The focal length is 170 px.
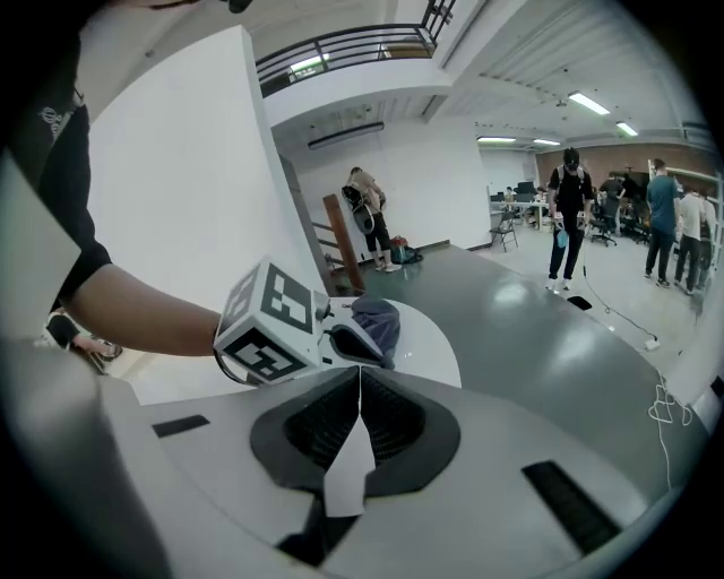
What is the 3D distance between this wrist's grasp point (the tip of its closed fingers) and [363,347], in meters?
0.12

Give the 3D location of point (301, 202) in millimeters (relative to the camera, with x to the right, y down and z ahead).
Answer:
(-291, -397, 744)

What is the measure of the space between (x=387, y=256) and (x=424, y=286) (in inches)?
40.68

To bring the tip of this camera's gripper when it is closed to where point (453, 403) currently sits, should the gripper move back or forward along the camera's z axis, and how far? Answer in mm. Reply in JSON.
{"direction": "back", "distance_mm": 47}

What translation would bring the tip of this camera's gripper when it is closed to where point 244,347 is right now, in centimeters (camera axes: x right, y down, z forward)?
(-8.1, -0.7, 0.3)

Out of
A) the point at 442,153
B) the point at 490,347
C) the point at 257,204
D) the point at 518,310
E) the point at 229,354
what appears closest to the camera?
the point at 229,354

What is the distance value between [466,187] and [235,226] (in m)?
3.76

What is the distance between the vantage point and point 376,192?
2.57m

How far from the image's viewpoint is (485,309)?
1358mm

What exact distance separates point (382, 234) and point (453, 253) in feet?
4.09

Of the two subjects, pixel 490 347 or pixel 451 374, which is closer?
pixel 451 374

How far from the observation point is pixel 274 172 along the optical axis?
1.517 feet

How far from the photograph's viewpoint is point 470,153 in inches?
98.09

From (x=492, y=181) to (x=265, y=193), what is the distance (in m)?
5.26

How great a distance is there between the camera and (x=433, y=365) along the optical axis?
21.6cm

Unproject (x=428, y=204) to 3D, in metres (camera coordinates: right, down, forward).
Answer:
(1.236, -1.546, 2.929)

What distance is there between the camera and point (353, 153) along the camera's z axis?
8.525 ft

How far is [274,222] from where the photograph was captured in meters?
0.50

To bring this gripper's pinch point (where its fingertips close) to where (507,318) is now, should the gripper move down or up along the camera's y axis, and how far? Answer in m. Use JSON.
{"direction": "down", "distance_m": 0.220}

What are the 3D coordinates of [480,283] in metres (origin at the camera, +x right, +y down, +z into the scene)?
(1.347, -0.031, 1.734)

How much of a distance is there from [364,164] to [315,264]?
9.610 feet

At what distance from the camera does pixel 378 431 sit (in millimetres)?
82

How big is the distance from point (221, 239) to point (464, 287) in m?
2.08

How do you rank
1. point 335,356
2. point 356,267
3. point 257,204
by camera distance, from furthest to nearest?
1. point 356,267
2. point 257,204
3. point 335,356

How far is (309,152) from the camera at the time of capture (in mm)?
2552

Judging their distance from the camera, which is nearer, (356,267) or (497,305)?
(497,305)

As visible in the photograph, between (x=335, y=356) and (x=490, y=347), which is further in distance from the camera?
(x=490, y=347)
